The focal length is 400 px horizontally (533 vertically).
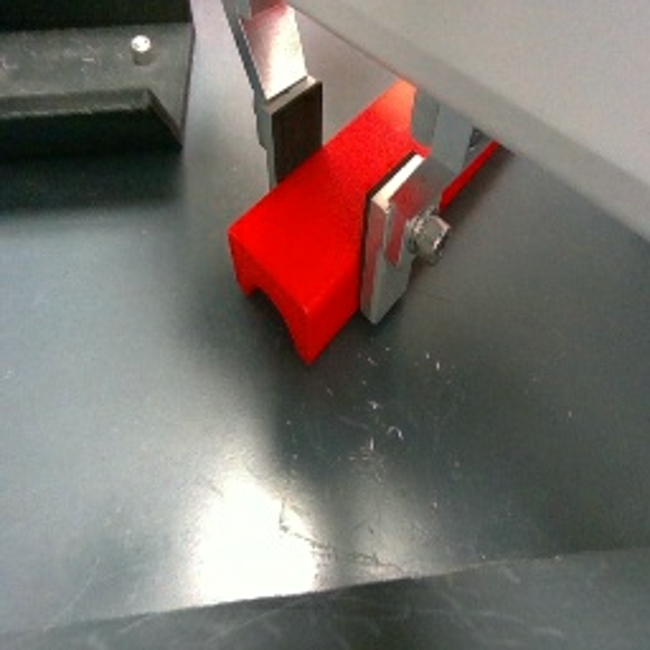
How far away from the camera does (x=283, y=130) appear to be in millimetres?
145

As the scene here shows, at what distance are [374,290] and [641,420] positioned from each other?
0.09 meters

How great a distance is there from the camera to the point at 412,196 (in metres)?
0.12

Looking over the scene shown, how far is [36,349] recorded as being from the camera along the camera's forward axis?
0.14 m

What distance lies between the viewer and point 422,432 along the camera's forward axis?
126 mm

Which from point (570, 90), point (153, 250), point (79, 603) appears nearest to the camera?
point (570, 90)

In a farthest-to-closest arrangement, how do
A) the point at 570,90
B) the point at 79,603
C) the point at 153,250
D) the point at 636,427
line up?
the point at 153,250 → the point at 636,427 → the point at 79,603 → the point at 570,90

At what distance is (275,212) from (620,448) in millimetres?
128

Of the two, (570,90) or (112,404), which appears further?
(112,404)

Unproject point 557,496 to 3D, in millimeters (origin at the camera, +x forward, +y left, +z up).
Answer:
(117, -72, -38)

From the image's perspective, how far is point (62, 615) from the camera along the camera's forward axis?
104 millimetres

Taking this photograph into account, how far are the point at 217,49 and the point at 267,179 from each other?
8.7 centimetres

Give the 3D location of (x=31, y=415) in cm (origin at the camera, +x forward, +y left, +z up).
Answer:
(12.7, 9.3, -2.2)

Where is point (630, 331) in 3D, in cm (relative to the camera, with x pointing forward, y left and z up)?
(14.2, -11.3, -0.2)

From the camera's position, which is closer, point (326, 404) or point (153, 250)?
point (326, 404)

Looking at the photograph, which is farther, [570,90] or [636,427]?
[636,427]

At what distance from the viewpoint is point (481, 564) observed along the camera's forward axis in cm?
10.1

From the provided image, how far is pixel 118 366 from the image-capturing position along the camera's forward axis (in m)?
0.14

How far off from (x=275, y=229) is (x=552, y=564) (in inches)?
4.40

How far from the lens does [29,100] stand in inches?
5.42

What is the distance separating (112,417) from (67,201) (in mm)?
85

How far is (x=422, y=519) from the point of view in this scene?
0.12 meters

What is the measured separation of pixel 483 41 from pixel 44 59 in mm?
226
